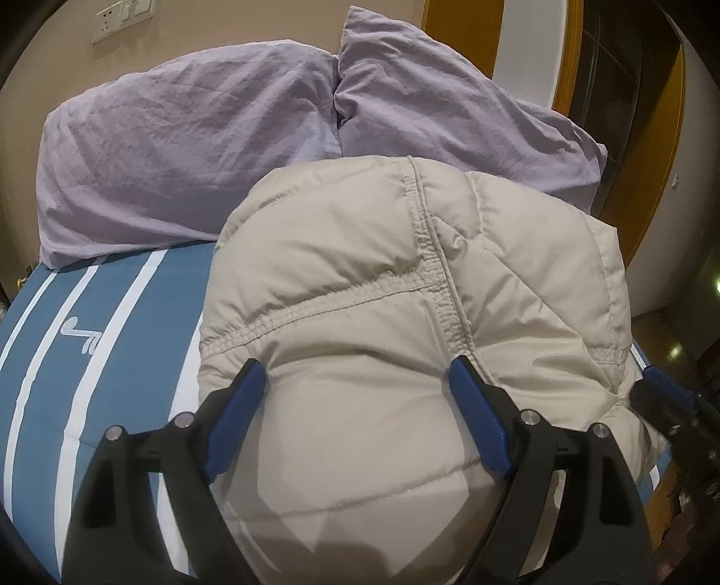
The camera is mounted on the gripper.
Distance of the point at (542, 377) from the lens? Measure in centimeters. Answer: 9.7
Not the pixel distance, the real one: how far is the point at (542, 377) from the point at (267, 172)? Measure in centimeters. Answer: 37.4
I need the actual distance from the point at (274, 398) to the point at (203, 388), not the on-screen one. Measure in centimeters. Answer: 4.3
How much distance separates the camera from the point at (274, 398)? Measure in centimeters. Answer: 10.6
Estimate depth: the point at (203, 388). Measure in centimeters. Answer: 11.6
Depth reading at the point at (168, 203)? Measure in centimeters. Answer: 30.8
